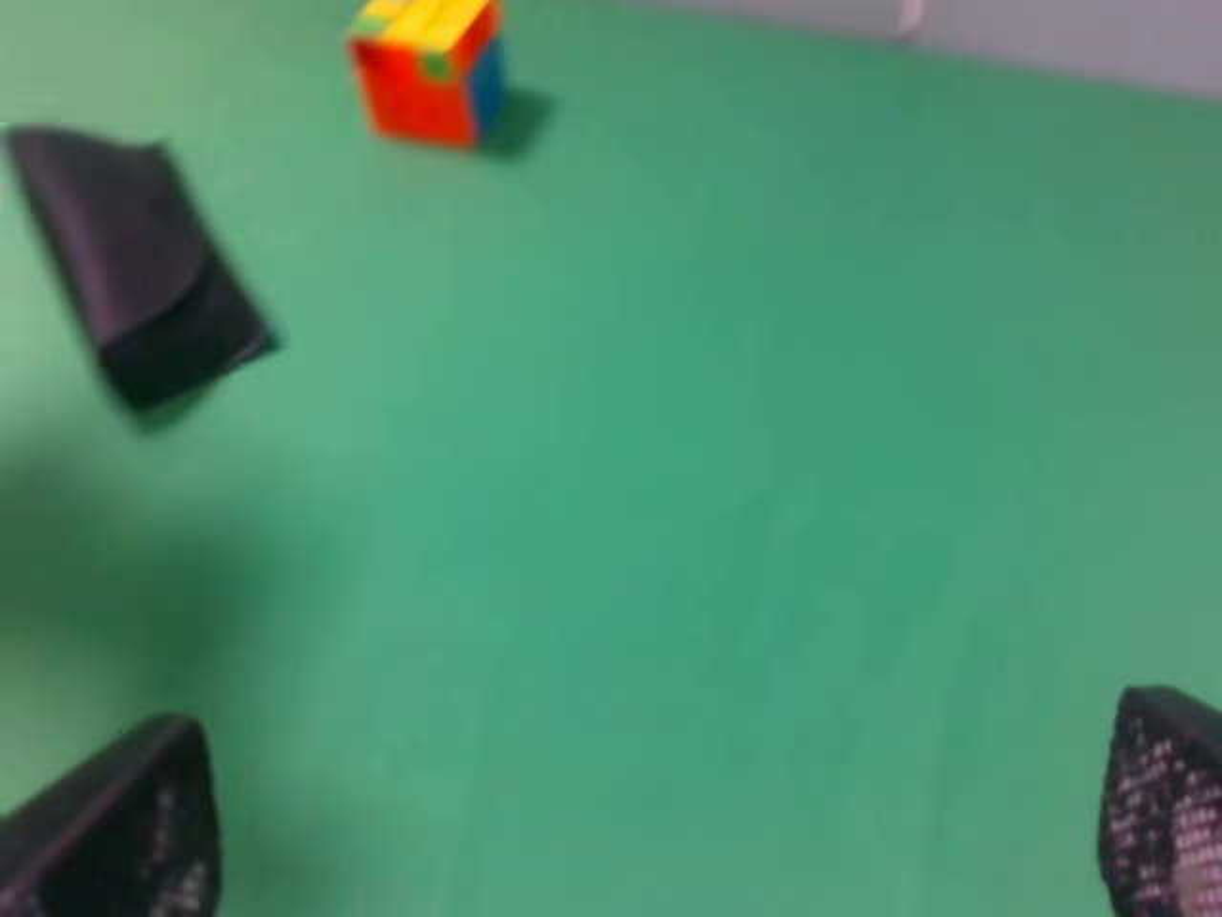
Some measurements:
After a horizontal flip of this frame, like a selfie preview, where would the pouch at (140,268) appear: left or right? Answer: right
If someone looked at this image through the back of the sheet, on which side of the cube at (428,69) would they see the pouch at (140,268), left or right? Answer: right
